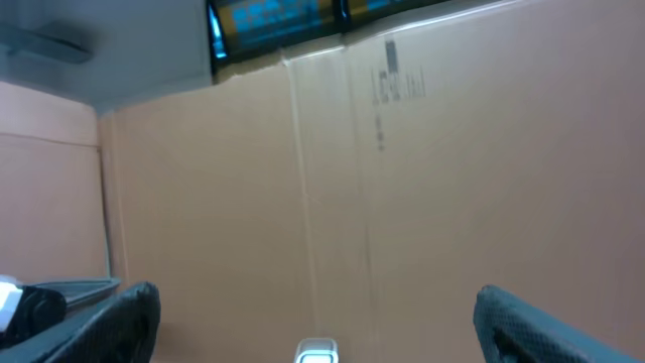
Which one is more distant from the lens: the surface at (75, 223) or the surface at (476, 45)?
The surface at (75, 223)

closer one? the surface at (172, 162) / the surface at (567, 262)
The surface at (567, 262)

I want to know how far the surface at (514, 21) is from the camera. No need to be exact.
Around 611 mm

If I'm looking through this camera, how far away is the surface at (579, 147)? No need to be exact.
Around 574 mm

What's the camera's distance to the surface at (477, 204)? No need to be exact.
Around 638 mm

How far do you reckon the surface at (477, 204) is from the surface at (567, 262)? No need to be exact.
Around 180 mm

